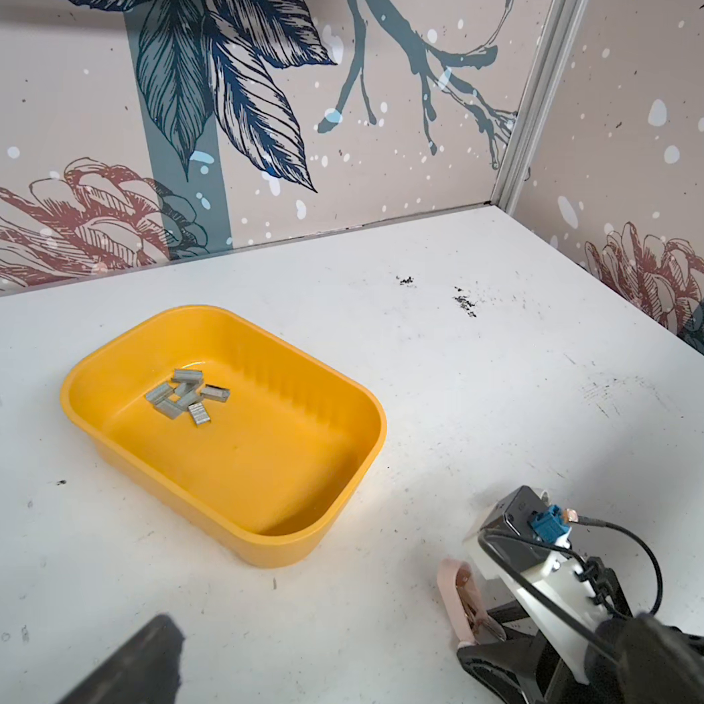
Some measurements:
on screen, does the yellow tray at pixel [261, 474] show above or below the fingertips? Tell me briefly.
In the camera image, the yellow tray at pixel [261, 474] is above the fingertips.

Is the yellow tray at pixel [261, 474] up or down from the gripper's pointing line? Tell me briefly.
Move down.

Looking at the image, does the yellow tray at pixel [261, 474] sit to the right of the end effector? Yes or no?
no

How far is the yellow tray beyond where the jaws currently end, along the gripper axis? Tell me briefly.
264mm forward.

